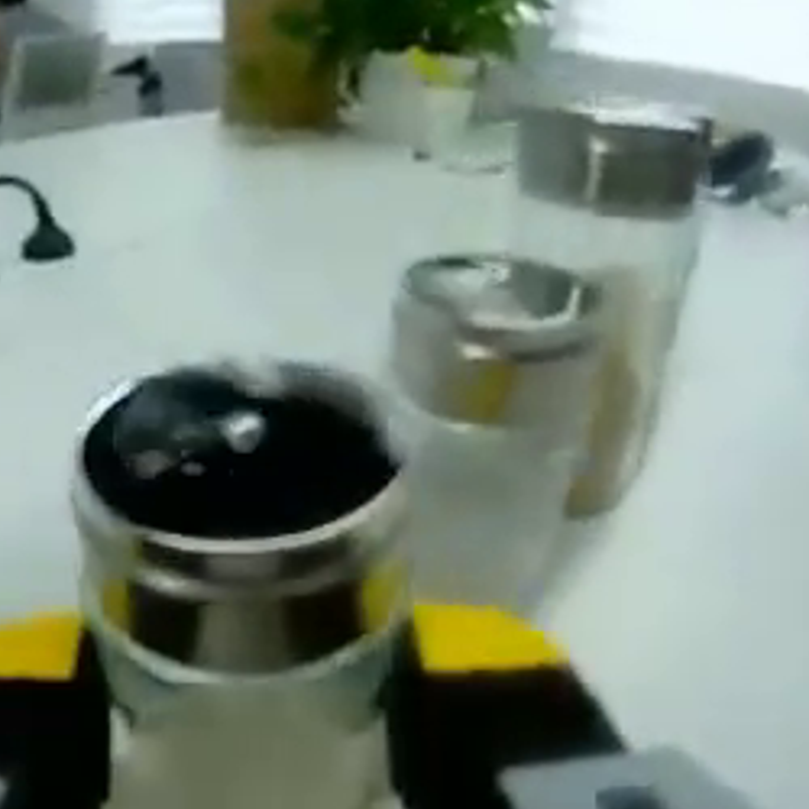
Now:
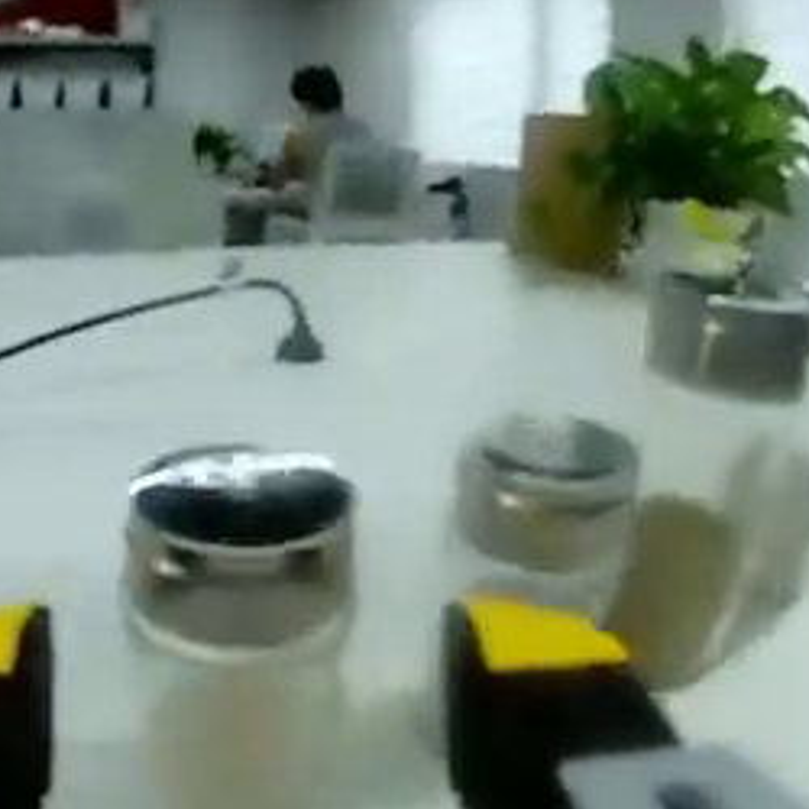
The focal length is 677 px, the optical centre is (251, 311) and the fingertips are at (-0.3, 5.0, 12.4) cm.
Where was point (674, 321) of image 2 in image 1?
[549, 146]
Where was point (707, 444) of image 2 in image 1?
[609, 265]
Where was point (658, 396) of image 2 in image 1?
[541, 223]
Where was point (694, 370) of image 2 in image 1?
[582, 191]
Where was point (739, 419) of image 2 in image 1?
[640, 236]
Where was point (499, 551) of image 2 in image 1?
[456, 412]
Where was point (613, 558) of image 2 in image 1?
[591, 396]
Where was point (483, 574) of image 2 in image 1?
[441, 438]
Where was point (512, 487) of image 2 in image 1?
[478, 334]
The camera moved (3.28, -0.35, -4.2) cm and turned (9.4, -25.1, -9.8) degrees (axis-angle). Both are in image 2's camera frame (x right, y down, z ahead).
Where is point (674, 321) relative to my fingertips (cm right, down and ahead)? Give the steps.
Same point in image 1: (549, 146)
Lens distortion: large, but it mostly cancels out here
Without the rotation = (549, 146) rotated by (-9.4, 25.1, 9.8) degrees = (1036, 324)
Parallax in x = 1036 - 674 = 362 px
Pixels from centre = 1036 - 251 = 785 px
Depth = (focal length * move right - pixels from centre * move ahead) / parallax = (677 * 3.28 - 785 * (-4.2)) / 362 = (2220.56 - (-3297)) / 362 = 5517.56 / 362 = 15.2 cm
Right of the camera ≈ 11.0 cm
Down from the camera ≈ 0.3 cm
From the fingertips = (right, down, depth) - fingertips = (11.0, 0.3, 15.2) - (-0.3, 5.0, 12.4) = (11.3, -4.7, 2.8) cm
Between the fingers? no
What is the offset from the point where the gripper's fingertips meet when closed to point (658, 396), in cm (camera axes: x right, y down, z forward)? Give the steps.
Same point in image 1: (541, 223)
Lens distortion: too large to triangulate
Estimated depth ≈ 16.4 cm
Right of the camera ≈ 11.4 cm
Down from the camera ≈ 2.4 cm
From the fingertips = (right, down, depth) - fingertips = (11.4, 2.4, 16.4) - (-0.3, 5.0, 12.4) = (11.7, -2.6, 4.0) cm
Between the fingers? no
